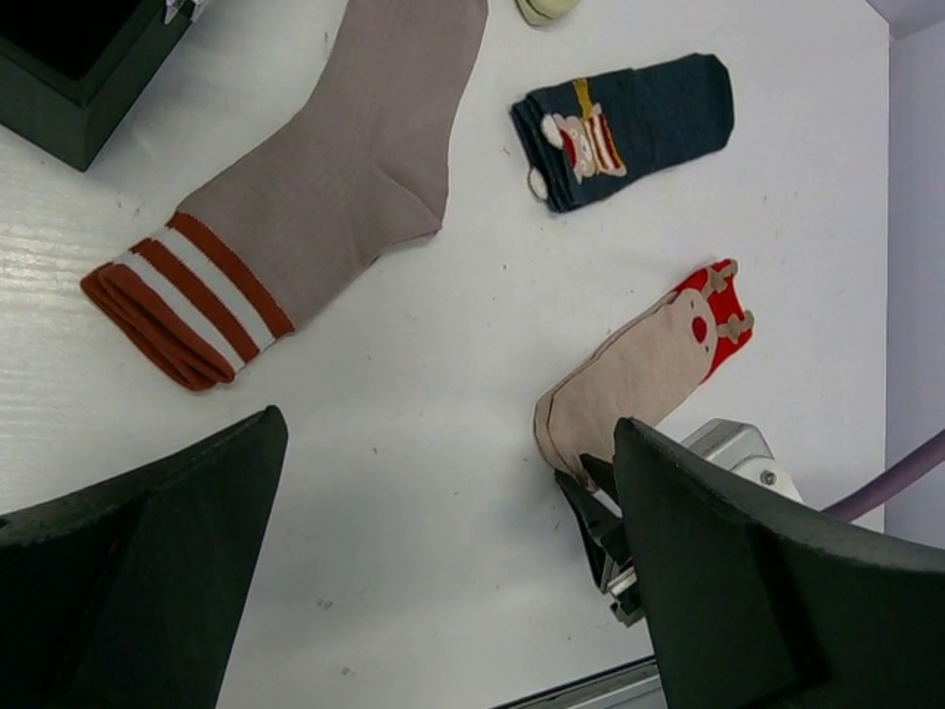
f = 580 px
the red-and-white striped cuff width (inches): 2.8
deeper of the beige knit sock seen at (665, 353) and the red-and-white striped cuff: beige knit sock
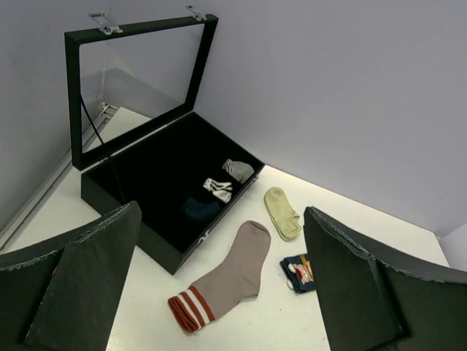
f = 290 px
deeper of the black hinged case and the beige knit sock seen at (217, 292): black hinged case
